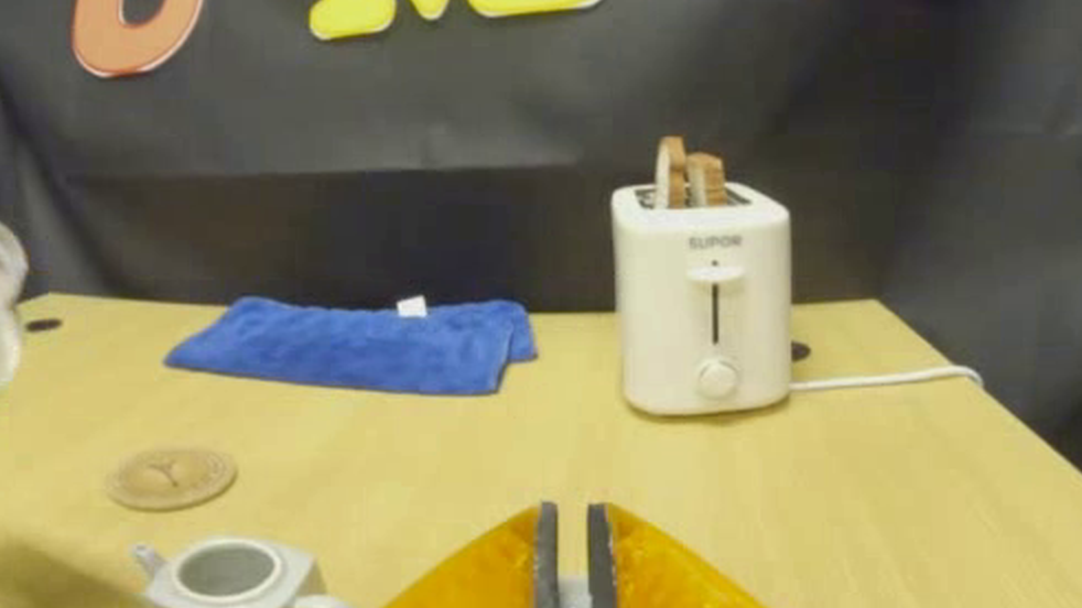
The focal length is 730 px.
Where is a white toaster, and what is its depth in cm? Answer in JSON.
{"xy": [699, 256], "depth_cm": 48.7}
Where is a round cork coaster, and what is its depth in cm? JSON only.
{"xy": [181, 476], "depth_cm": 42.1}
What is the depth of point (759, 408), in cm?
53.1
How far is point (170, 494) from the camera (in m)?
0.394
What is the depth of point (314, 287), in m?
0.883
